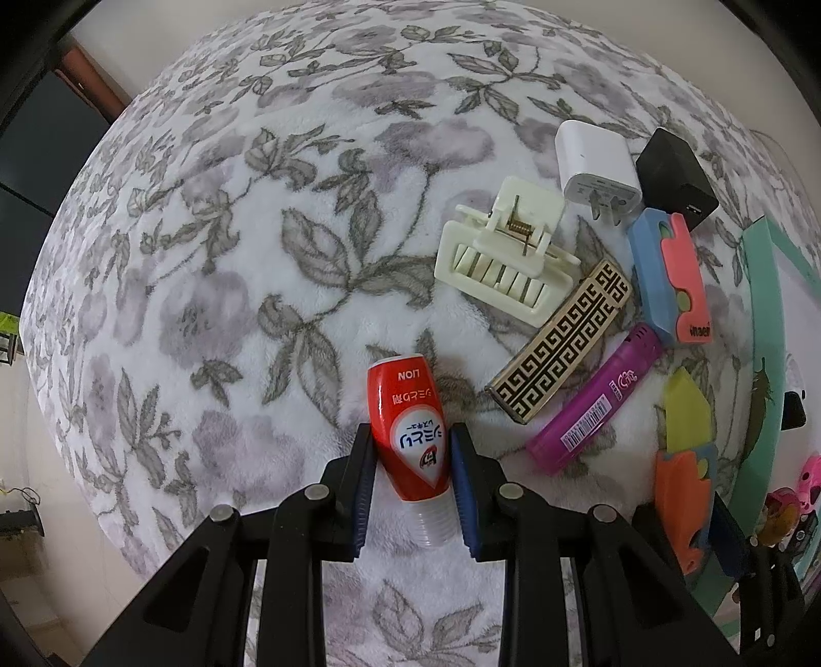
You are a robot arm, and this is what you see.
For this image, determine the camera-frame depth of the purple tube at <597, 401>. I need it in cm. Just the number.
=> 10.7
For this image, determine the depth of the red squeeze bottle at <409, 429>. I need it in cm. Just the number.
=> 10.3
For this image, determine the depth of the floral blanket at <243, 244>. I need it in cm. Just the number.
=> 14.5
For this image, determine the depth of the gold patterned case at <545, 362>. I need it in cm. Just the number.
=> 10.8
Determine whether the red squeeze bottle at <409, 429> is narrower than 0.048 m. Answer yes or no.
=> yes
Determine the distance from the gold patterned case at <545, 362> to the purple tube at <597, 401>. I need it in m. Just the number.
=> 0.028
